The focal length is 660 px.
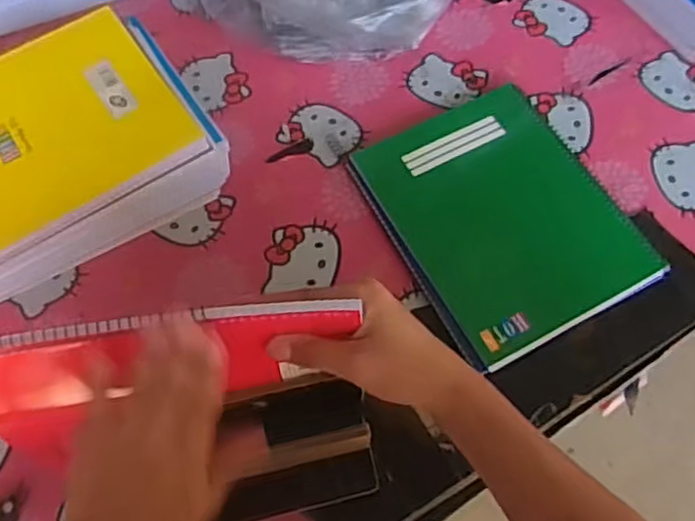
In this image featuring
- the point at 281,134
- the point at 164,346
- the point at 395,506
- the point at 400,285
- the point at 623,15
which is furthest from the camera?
the point at 623,15

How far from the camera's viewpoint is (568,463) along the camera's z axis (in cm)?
43.3

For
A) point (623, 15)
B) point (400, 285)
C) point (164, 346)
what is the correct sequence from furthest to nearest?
point (623, 15), point (400, 285), point (164, 346)

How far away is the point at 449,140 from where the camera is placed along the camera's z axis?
2.300 ft

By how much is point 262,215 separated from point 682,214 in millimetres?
428

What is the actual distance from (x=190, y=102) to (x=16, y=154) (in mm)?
167

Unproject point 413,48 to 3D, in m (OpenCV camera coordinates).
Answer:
(0.076, -0.247, 0.757)

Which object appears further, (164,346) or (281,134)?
(281,134)

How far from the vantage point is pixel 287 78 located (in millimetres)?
750

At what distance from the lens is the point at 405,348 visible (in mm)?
425

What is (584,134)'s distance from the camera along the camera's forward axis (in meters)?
0.715

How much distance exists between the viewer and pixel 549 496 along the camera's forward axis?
0.419m

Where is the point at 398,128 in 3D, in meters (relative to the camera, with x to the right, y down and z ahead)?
(0.057, -0.147, 0.726)

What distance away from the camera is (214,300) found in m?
0.637

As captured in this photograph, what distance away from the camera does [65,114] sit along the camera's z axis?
0.617 metres

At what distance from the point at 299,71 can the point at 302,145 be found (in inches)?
4.05

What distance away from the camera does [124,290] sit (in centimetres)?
64.1

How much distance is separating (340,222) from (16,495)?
0.367 m

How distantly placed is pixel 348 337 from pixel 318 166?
31.4 cm

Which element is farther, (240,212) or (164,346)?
(240,212)

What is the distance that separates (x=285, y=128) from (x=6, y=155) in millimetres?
276

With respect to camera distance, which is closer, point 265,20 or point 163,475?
point 163,475

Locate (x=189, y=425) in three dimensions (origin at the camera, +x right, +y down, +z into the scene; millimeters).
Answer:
(-96, 100, 410)
